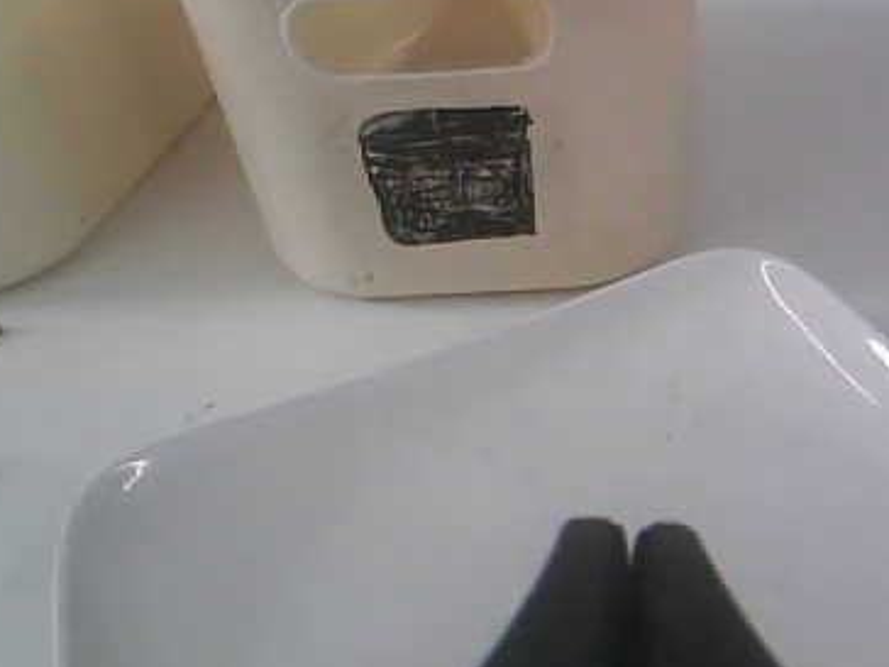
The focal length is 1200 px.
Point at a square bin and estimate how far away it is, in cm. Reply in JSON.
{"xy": [602, 108], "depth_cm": 36.5}
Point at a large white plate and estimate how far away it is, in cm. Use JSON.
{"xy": [333, 553], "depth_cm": 33.1}
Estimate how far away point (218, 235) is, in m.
0.468
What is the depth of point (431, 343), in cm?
40.7
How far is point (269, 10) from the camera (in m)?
0.334
